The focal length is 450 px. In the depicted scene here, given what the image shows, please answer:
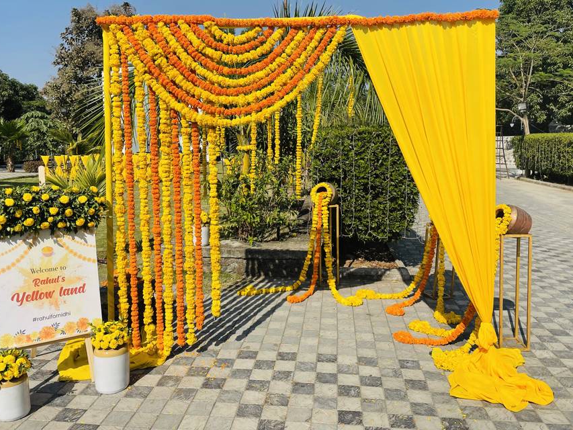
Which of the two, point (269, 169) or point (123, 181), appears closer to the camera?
point (123, 181)

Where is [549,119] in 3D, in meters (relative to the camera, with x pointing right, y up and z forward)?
(19.53, 7.05, 33.00)

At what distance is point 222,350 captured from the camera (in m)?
4.53

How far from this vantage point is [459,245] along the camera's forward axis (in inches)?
157

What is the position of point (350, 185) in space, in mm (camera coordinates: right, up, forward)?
(992, 449, 6869)

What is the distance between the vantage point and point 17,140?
24.4 metres

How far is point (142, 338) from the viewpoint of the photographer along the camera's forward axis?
467 centimetres

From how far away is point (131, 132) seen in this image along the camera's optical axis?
4.14 meters

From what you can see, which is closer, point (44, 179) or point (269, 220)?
point (44, 179)

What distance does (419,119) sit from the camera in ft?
13.0

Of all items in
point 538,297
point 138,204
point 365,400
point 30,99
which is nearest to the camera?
point 365,400

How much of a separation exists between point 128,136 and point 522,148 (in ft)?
80.9

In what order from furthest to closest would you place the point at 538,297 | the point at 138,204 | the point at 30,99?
the point at 30,99
the point at 138,204
the point at 538,297

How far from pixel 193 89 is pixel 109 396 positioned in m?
2.69

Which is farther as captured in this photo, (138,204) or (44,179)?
(138,204)

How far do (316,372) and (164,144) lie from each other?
2464 millimetres

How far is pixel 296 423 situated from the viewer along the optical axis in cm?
330

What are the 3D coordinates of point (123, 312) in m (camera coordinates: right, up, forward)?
(-1.53, -0.91, 4.20)

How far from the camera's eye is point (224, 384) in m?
3.86

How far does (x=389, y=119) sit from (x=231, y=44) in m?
1.58

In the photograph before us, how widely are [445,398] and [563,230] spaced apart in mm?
8870

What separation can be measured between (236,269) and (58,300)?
3.44 meters

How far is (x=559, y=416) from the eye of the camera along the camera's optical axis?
338cm
